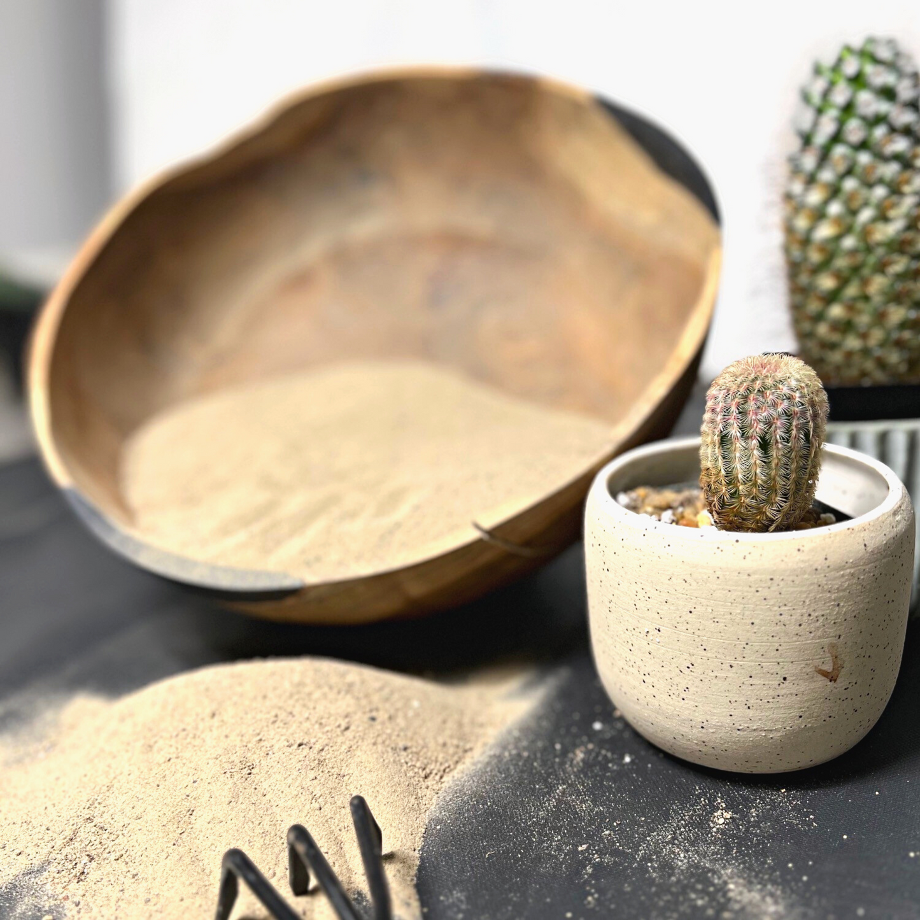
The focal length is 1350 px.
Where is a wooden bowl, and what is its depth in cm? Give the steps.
Position in the image: (382, 280)
Endpoints: (45, 456), (713, 202)
Size in pixels = √((713 − 45)² + (456 − 202)²) = 715 px
True size ≈ 28.4 cm
Depth = focal length × true size ÷ size in pixels = 1350 × 28.4 ÷ 715 = 53.6 cm
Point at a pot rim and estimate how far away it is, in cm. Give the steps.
Position in the image: (723, 535)
Endpoints: (591, 494), (899, 500)
Size in pixels = √((899 − 591)² + (500 − 494)²) = 308 px
True size ≈ 8.3 cm
Depth = focal length × true size ÷ size in pixels = 1350 × 8.3 ÷ 308 = 36.4 cm
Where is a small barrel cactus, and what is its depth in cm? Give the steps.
Position in the image: (762, 444)
Endpoints: (749, 530), (775, 353)
Size in pixels = √((775 − 749)² + (530 − 353)²) = 179 px
True size ≈ 4.6 cm
Depth = focal length × true size ÷ size in pixels = 1350 × 4.6 ÷ 179 = 34.7 cm
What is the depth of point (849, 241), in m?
0.41
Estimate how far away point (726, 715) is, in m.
0.35
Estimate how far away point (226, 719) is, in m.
0.38
